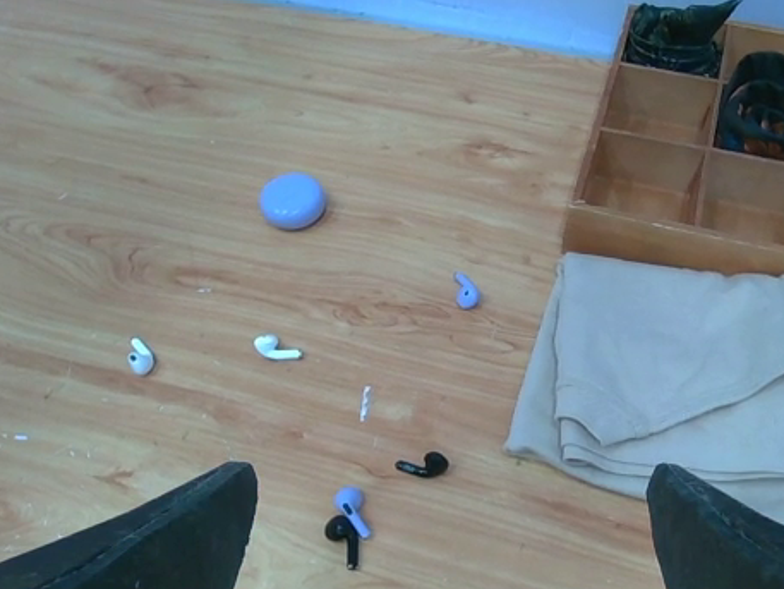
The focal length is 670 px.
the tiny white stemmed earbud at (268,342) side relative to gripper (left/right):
Left.
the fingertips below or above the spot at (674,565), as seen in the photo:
Above.
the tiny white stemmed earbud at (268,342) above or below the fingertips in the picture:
Above.
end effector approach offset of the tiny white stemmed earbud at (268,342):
9.4 inches.
